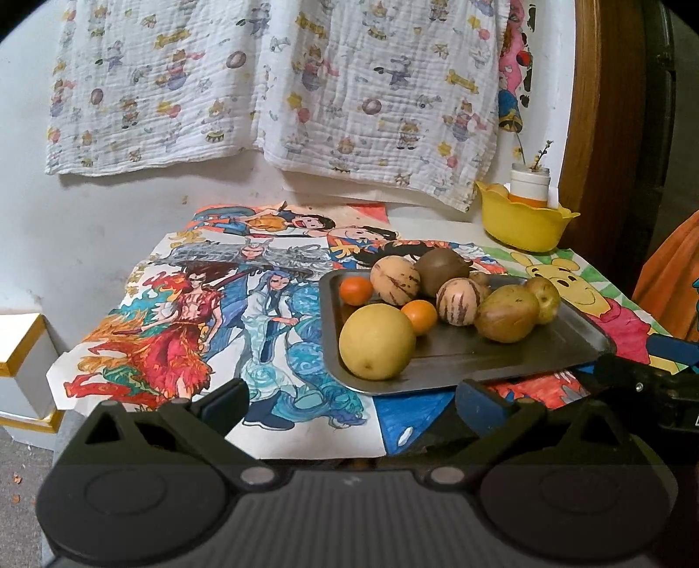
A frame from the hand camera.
real distance the big yellow fruit located at 377,341 to the coloured drawings located at 210,332: 15.9 centimetres
distance camera to the metal tray located at 503,350: 27.9 centimetres
the coloured drawings located at 210,332 z-depth: 27.5 centimetres
deeper of the big yellow fruit located at 377,341 and the spot at pixel 240,359: The spot at pixel 240,359
more remote of the spot at pixel 268,419 and the spot at pixel 230,487: The spot at pixel 268,419
camera range to the spot at pixel 518,152: 56.6 centimetres
estimated depth of the spot at pixel 270,81: 42.9 centimetres
